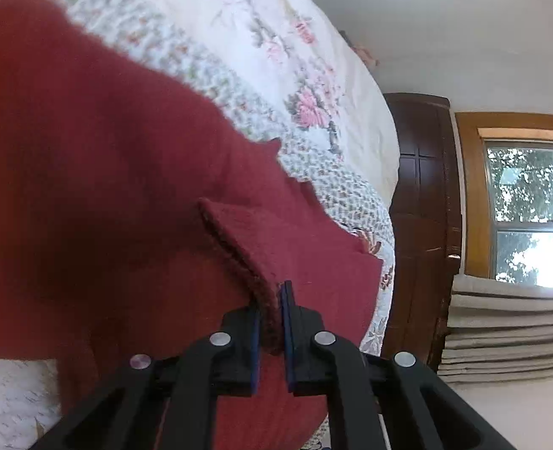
From the camera's viewpoint, the closer of pixel 88,362 and pixel 463,312 is pixel 88,362.
Measured from the camera, pixel 86,185 is 9 cm away.
The photo places pixel 111,62 at a depth of 10 cm.
Relative to the camera, pixel 167,252 sits at a depth of 13 cm.
Out of pixel 370,71 and pixel 374,347, the one further from the camera is pixel 370,71.
